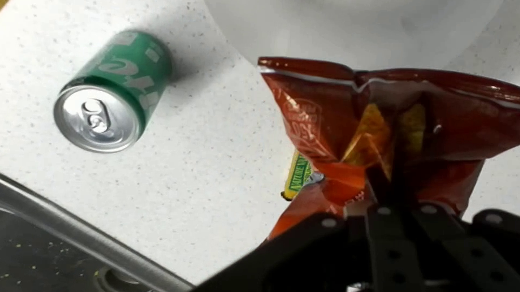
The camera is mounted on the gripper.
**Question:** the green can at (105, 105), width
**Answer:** Probably around 2.1 inches.

